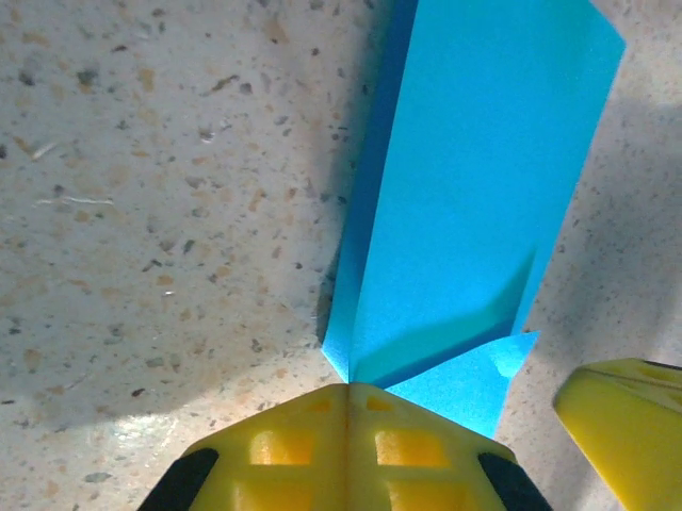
Depth-wise, which is further back, the point at (254, 455) or the point at (296, 245)?
Answer:
The point at (296, 245)
please estimate depth for the point at (463, 131)
Answer:
111 mm
Estimate how far the point at (522, 110) lies from the point at (254, 455) in the physical scene.
Answer:
115 mm
the point at (129, 488) further from lens than the point at (522, 110)
(yes/no)
Answer:
No
Is the point at (646, 459) more than 220 mm from where the picture was taken? (yes/no)
Answer:
No
